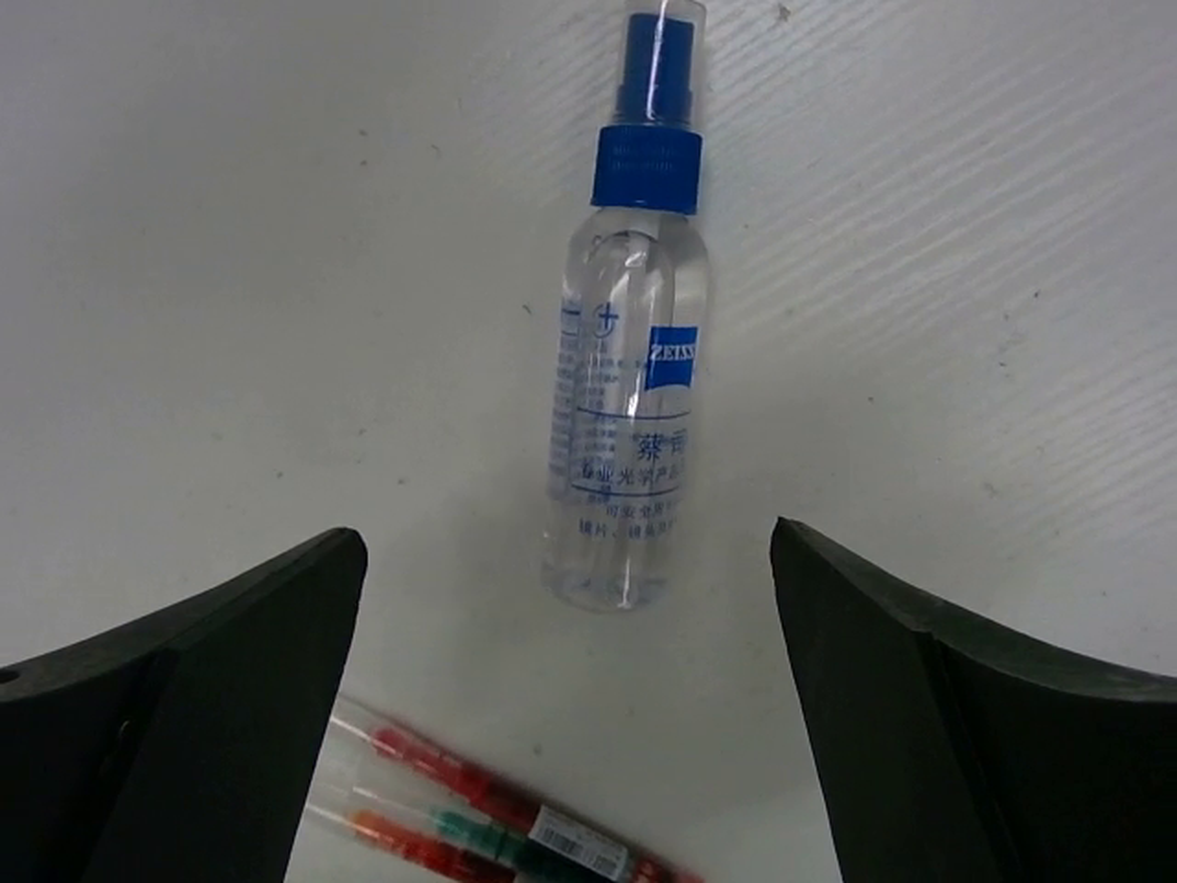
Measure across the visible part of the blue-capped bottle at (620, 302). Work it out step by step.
Real span ≈ 3.4 cm
Edge pixels: (564, 296), (706, 312)
Span in the image = √((706 - 564)² + (312 - 296)²) = 143 px
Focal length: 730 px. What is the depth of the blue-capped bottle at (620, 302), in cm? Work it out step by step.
Depth = focal length × real span / span in the image = 730 × 3.4 / 143 = 17.4 cm
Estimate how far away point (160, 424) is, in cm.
21.2
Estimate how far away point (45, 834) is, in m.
0.064
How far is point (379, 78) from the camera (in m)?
0.177
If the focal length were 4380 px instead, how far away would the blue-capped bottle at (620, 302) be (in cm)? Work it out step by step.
Depth = focal length × real span / span in the image = 4380 × 3.4 / 143 = 104.1 cm
